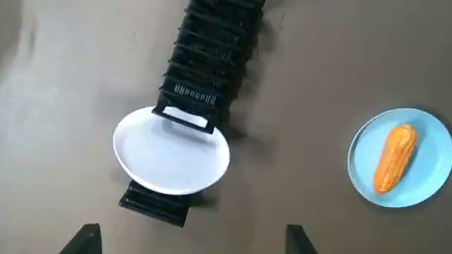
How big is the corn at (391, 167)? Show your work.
Real span: about 13.1 cm
Opposite edges: (383, 193), (407, 123)
Span in pixels = sqrt((407 - 383)^2 + (193 - 123)^2) = 74 px
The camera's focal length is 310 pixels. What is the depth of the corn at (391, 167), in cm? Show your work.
Depth = focal length * real span / span in pixels = 310 * 13.1 / 74 = 54.9 cm
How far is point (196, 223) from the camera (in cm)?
62.1
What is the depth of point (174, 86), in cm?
53.0
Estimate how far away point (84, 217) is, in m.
0.631
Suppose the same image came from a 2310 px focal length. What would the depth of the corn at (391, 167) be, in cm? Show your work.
Depth = focal length * real span / span in pixels = 2310 * 13.1 / 74 = 408.9 cm
